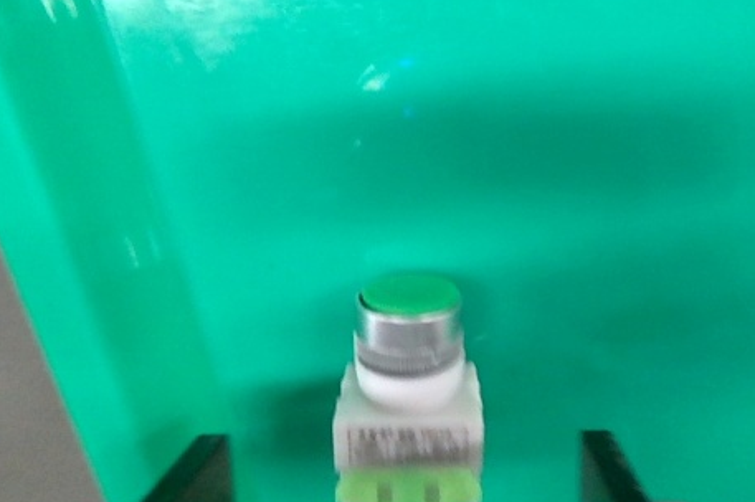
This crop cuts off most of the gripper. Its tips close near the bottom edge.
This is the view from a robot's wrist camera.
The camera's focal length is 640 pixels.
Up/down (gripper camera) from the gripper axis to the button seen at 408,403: up
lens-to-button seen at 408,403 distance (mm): 157
